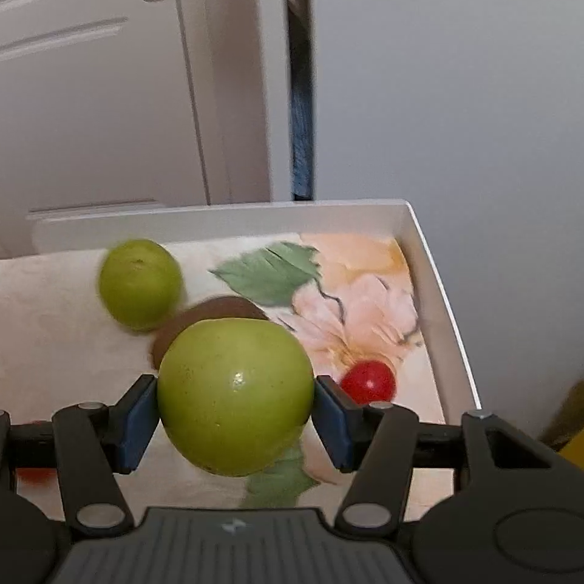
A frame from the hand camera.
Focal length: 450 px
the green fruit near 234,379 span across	4 centimetres
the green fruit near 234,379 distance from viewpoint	12 centimetres
